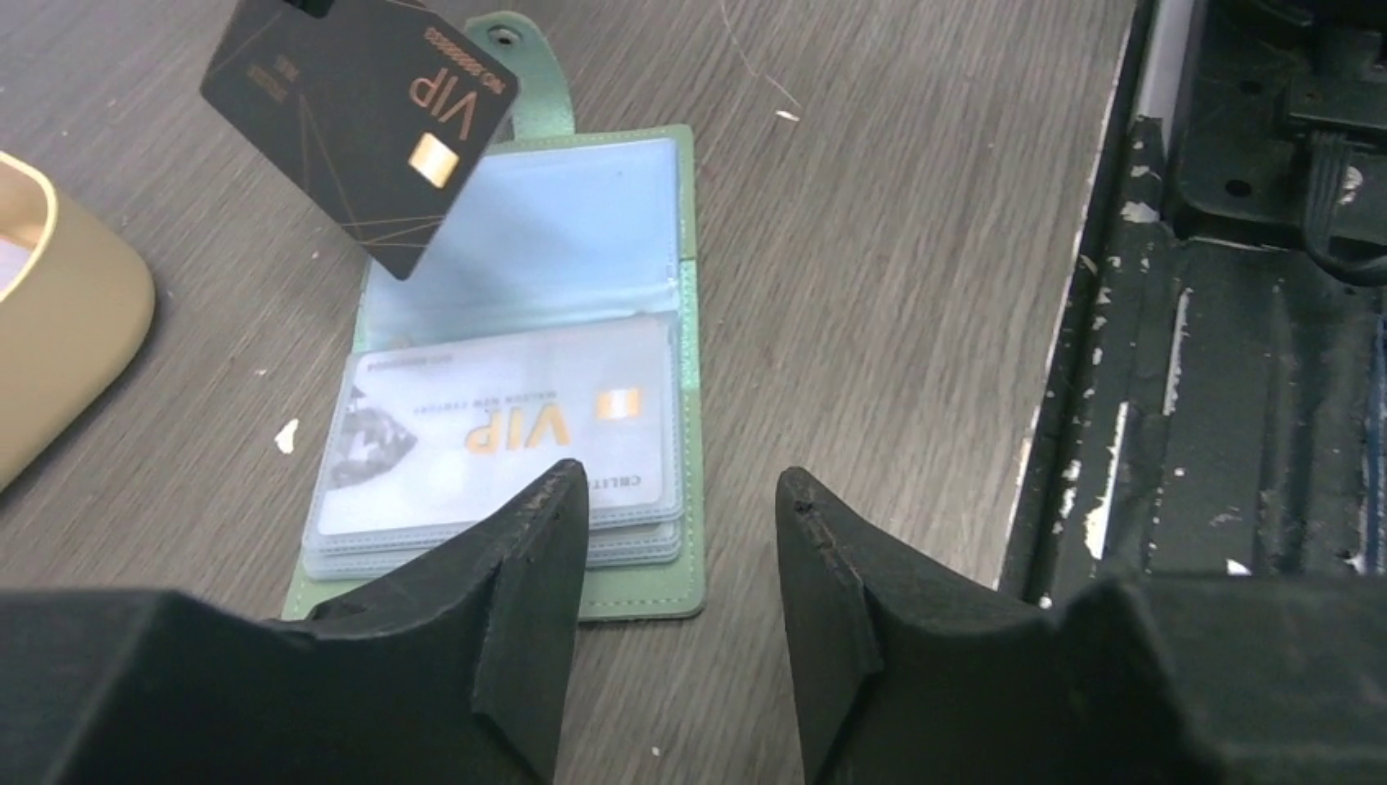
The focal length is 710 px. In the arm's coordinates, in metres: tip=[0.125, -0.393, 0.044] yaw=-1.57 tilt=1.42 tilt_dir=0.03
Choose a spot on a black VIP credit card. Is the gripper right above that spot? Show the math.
Black VIP credit card: at (368, 98)
Going straight down, the gripper lands at: (695, 516)
Offset right in the picture ~ -0.067 m
Offset up in the picture ~ 0.079 m
Picture right, in the arm's axes = (cos(yaw), sin(yaw)) = (cos(-1.57), sin(-1.57)) = (0.001, -1.000)
Picture up, in the arm's axes = (-sin(yaw), cos(yaw)) = (1.000, 0.001)
Move = offset right * picture right + offset up * picture up = -0.067 * (0.001, -1.000) + 0.079 * (1.000, 0.001) = (0.079, 0.067) m
New position = tip + move = (0.125, -0.393) + (0.079, 0.067) = (0.204, -0.326) m
Distance to move = sqrt(0.079**2 + 0.067**2) = 0.104 m
Lined up (within 0.02 m)? 0.104 >= 0.02, so no
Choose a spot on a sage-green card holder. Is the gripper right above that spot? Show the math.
Sage-green card holder: at (561, 252)
Going straight down, the gripper lands at: (695, 516)
Offset right in the picture ~ -0.040 m
Offset up in the picture ~ 0.084 m
Picture right, in the arm's axes = (cos(yaw), sin(yaw)) = (cos(-1.57), sin(-1.57)) = (0.001, -1.000)
Picture up, in the arm's axes = (-sin(yaw), cos(yaw)) = (1.000, 0.001)
Move = offset right * picture right + offset up * picture up = -0.040 * (0.001, -1.000) + 0.084 * (1.000, 0.001) = (0.084, 0.040) m
New position = tip + move = (0.125, -0.393) + (0.084, 0.040) = (0.209, -0.353) m
Distance to move = sqrt(0.084**2 + 0.040**2) = 0.093 m
Lined up (within 0.02 m)? 0.093 >= 0.02, so no
